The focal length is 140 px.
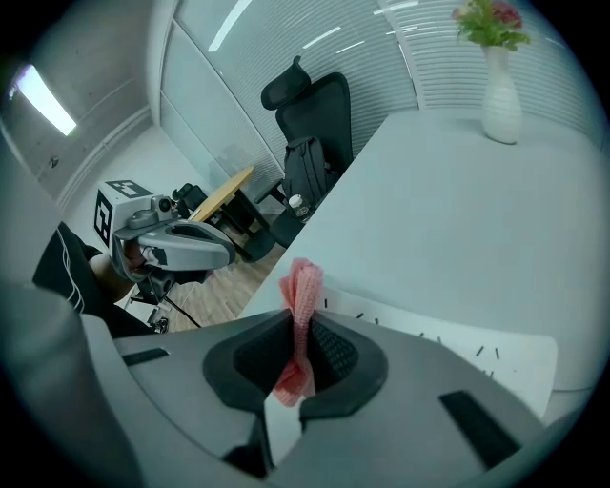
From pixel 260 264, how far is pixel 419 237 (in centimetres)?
160.5

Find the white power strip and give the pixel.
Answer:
(448, 344)

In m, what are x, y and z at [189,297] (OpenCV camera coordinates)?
(-1.860, 0.943, 1.913)

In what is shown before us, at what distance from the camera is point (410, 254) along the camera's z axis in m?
0.125

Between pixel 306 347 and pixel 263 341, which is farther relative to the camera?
pixel 306 347

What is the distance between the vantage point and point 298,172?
2.388 ft

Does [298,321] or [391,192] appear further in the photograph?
[391,192]

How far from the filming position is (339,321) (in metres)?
0.082

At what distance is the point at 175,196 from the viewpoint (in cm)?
206.6

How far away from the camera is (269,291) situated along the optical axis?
0.618 ft

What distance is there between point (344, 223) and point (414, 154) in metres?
0.222

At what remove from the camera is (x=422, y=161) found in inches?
7.80

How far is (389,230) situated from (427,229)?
0.043 metres

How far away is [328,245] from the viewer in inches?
7.41

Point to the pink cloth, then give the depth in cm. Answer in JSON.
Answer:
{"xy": [301, 297], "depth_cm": 9.4}

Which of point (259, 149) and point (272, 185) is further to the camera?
point (259, 149)

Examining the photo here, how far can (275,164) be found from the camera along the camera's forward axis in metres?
1.241

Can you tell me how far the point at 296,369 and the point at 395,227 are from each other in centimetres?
17.7

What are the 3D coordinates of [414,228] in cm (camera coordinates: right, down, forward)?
(12.6, -1.4, 13.9)
